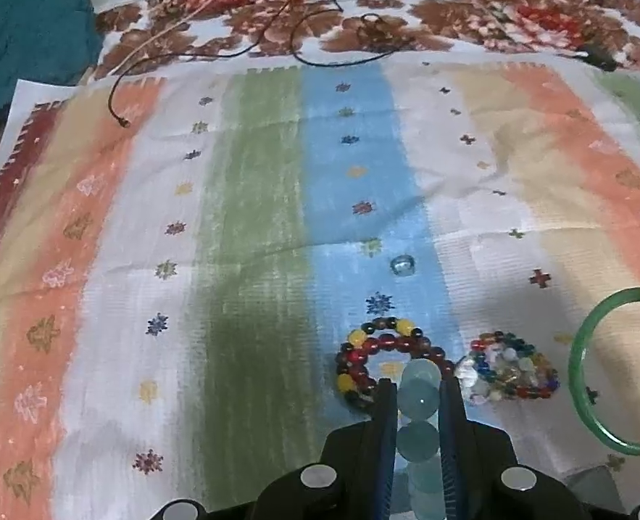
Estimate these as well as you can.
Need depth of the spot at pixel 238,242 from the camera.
41.5 centimeters
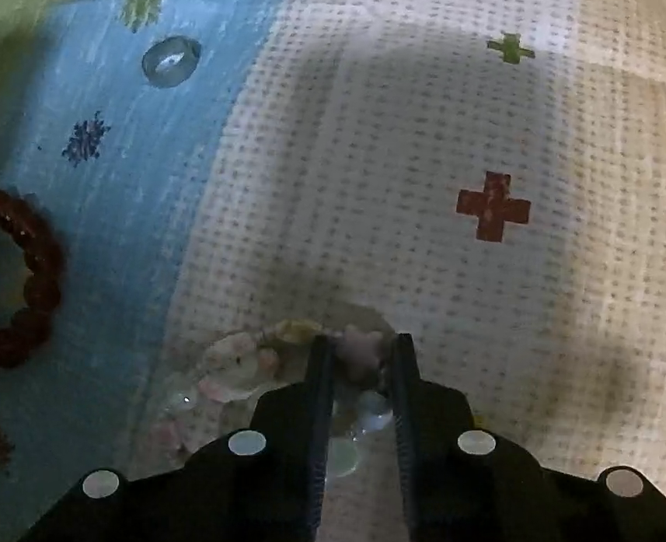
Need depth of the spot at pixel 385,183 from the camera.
13.1 centimeters
